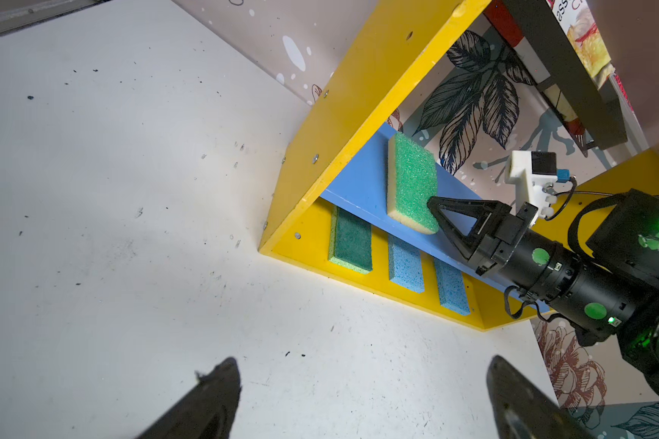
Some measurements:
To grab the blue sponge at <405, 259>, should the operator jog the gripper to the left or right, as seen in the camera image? right
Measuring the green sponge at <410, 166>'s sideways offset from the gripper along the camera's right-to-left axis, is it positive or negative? negative
